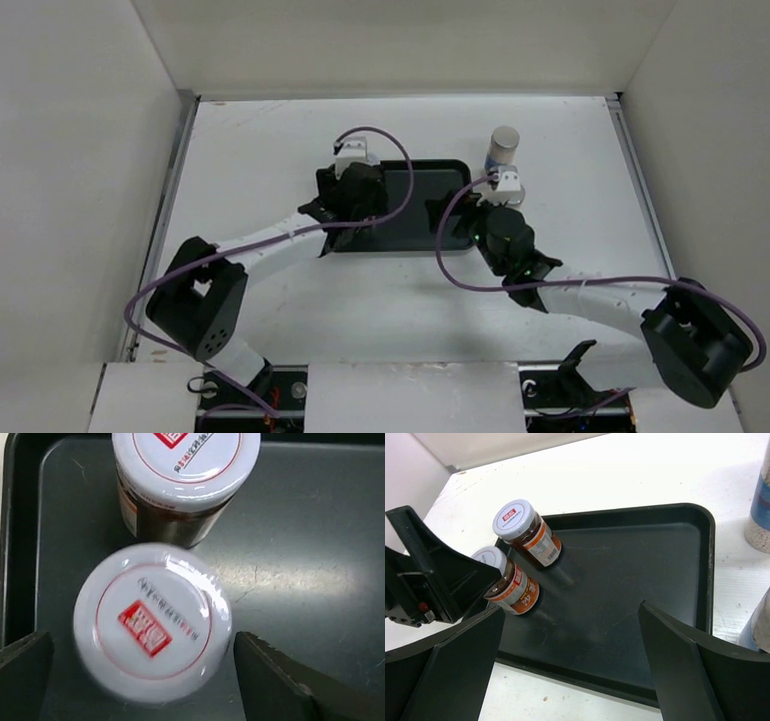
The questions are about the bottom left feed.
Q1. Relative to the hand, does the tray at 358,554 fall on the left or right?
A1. Right

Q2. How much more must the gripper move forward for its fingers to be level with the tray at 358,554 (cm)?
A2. 10.1cm

